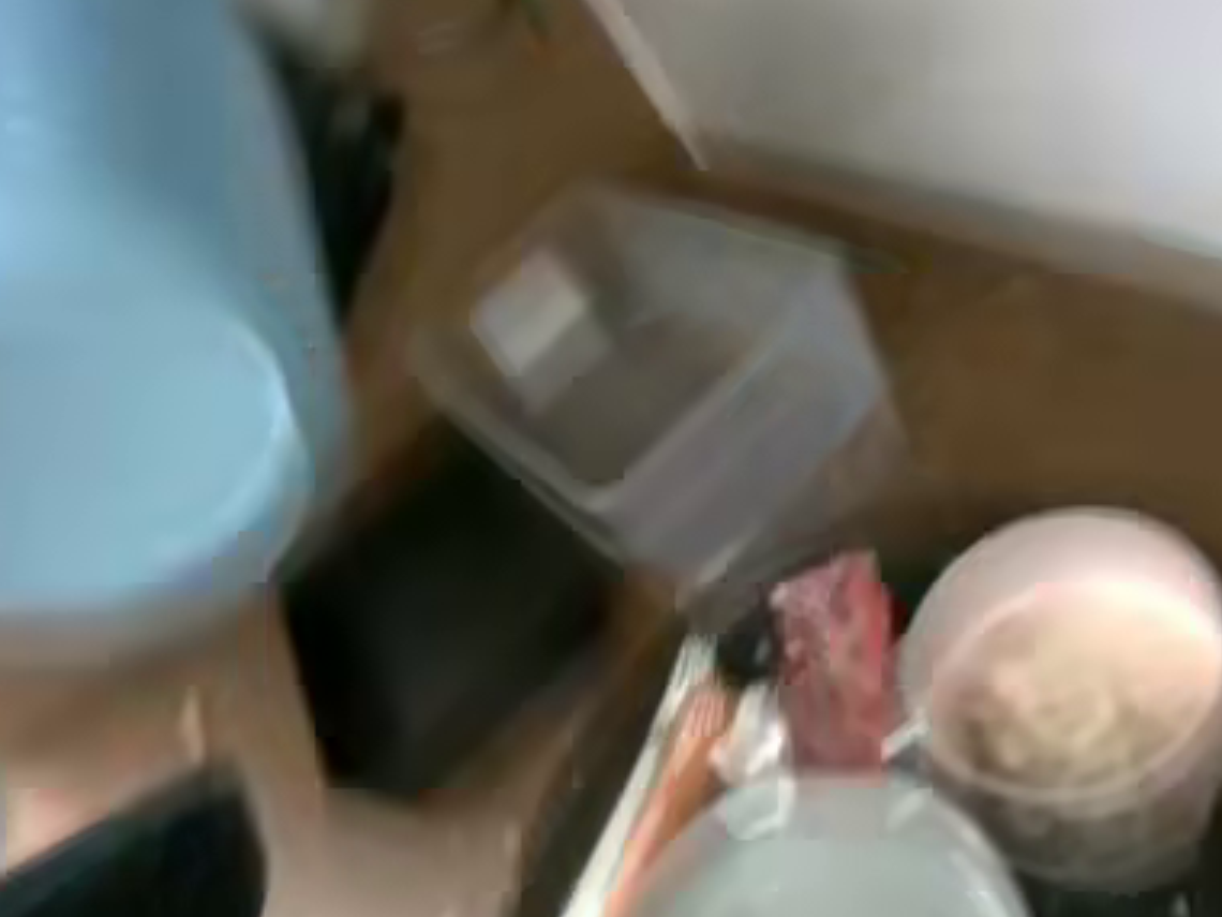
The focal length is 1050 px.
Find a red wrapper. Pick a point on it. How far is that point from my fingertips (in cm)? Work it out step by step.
Where the fingertips would meet: at (715, 821), depth ≈ 9.5 cm
Red wrapper: at (837, 696), depth ≈ 48.2 cm
Forward = object depth - fingertip depth = 48.2 - 9.5 = 38.7 cm
Right of the fingertips ≈ 5.6 cm
Down from the fingertips ≈ 8.5 cm
Total distance = sqrt(forward^2 + right^2 + down^2) = sqrt(38.7^2 + 5.6^2 + 8.5^2) = 40.0 cm
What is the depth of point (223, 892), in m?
0.087
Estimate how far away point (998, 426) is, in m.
0.599
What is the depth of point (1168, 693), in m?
0.413
